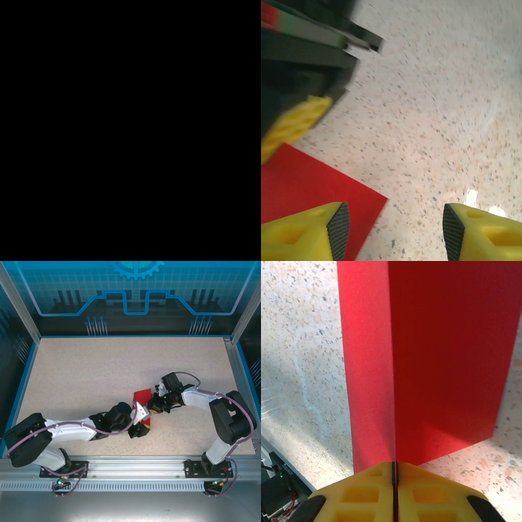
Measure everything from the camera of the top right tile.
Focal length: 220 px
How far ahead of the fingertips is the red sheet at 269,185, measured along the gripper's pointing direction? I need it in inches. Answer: Approx. 1.5 in
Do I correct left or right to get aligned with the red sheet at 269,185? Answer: Left
